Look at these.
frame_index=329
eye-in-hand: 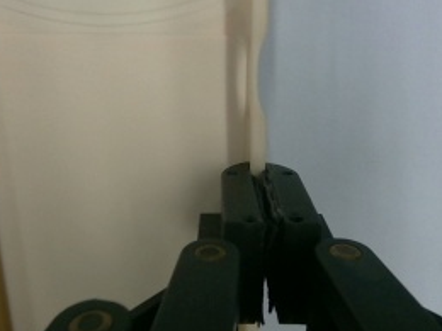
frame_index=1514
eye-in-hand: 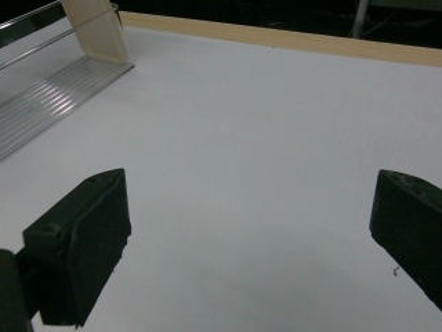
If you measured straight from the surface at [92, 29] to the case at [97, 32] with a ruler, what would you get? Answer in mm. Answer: 10
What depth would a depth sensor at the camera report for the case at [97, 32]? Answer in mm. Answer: 372
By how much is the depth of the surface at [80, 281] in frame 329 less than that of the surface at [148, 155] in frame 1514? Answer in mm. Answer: 170
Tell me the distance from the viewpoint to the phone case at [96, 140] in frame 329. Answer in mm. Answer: 91
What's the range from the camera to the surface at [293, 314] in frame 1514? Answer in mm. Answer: 165
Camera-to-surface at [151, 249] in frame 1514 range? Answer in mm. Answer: 201
